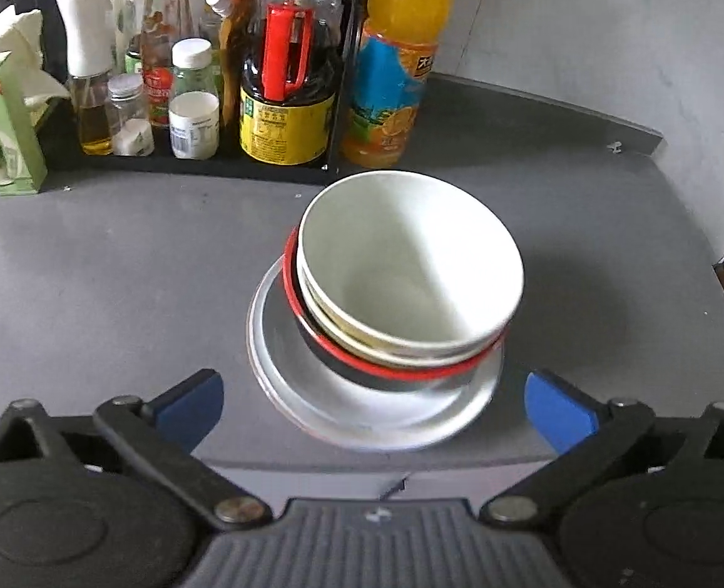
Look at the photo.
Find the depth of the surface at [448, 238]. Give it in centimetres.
Around 36.1 cm
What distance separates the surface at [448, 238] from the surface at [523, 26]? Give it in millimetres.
Around 410 mm
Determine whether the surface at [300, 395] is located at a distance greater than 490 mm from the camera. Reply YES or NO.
NO
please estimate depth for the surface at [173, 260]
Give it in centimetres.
Around 41.9 cm
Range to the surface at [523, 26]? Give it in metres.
Around 0.545 m
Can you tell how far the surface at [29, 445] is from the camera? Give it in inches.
Around 2.9 in
